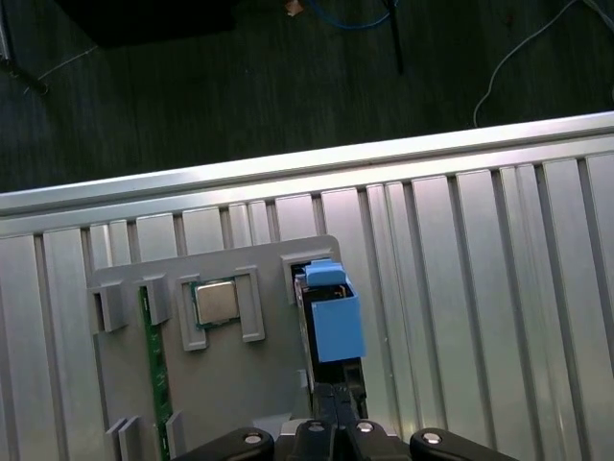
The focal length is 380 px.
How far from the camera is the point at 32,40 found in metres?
1.104

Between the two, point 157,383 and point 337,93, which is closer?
point 157,383

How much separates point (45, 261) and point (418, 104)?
108.6 cm

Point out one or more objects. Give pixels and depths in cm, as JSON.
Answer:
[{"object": "long green memory stick", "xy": [157, 370], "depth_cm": 29.2}, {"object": "square metal-capped processor chip", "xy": [216, 303], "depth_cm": 30.2}, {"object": "ribbed aluminium table", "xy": [480, 289], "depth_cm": 32.6}, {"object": "pale grey moulded holder plate", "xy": [241, 385], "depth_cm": 31.0}, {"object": "disk", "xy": [331, 322], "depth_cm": 16.3}]

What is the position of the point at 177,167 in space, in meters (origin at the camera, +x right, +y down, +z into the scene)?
(-0.377, -0.196, 1.105)

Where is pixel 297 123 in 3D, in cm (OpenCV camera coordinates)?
(-2.7, -33.0, 112.5)

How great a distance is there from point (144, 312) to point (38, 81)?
117.0cm

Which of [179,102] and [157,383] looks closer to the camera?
[157,383]

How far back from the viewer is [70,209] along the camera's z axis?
12.58 inches

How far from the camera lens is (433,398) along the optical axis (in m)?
0.322

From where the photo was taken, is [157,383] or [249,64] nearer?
[157,383]

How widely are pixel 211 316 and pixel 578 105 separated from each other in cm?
136.1

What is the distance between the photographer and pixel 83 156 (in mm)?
1099

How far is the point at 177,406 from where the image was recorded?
30.7 centimetres

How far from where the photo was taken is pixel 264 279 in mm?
313

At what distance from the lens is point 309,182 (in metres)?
0.325

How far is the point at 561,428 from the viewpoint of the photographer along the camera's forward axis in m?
0.323

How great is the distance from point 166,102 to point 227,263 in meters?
0.968
